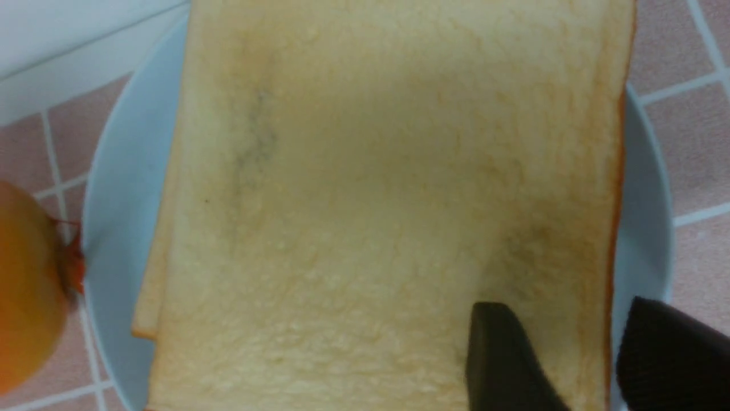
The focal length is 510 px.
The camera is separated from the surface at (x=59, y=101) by 219 millimetres.
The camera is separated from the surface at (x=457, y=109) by 135 millimetres.
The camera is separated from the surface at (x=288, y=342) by 130 millimetres.
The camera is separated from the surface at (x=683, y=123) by 173 millimetres.
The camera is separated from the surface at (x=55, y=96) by 219 millimetres.
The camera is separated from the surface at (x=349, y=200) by 134 millimetres.
